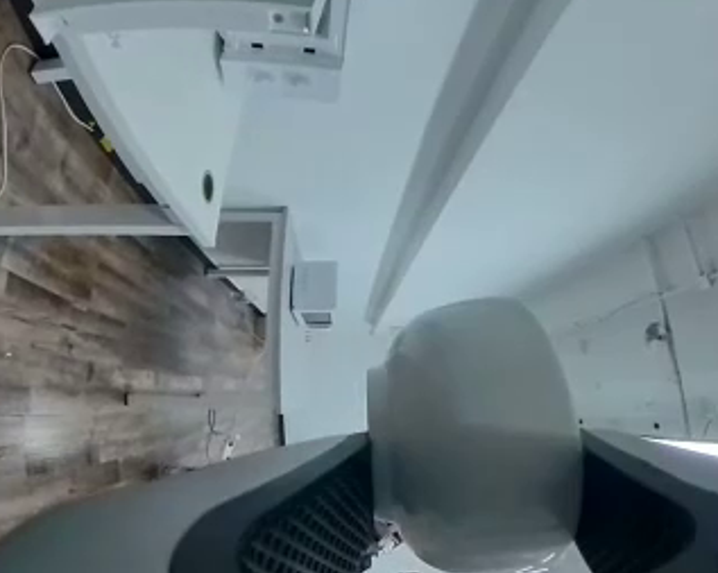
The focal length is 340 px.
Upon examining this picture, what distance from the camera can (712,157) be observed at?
88.1 centimetres

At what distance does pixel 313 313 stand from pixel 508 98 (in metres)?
1.464

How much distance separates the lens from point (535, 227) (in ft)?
5.432

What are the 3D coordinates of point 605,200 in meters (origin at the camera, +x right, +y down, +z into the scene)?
(1.179, -0.422, 1.330)

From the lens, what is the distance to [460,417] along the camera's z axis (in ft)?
0.287

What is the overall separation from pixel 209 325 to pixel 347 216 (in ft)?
5.026

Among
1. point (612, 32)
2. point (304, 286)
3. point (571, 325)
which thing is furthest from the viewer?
point (571, 325)

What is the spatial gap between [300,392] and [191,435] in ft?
2.759

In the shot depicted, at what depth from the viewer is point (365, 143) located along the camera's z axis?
51.02 inches

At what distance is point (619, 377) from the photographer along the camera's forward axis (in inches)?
82.85

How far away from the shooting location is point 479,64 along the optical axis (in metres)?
0.873

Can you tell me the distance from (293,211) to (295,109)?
757mm

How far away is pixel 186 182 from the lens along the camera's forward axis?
1.909 feet

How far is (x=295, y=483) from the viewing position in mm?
78

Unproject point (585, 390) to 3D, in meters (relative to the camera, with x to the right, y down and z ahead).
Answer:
(1.967, 1.004, 2.561)

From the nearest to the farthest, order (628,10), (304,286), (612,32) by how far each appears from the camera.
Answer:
(628,10) → (612,32) → (304,286)

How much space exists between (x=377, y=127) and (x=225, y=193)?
2.818ft

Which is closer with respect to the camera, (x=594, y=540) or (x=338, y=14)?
(x=594, y=540)

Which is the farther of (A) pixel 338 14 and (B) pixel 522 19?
(B) pixel 522 19

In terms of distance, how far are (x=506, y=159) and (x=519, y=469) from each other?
1.237 metres

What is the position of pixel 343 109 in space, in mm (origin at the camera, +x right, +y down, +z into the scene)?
(-80, -603, 1123)

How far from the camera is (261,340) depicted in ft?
13.728
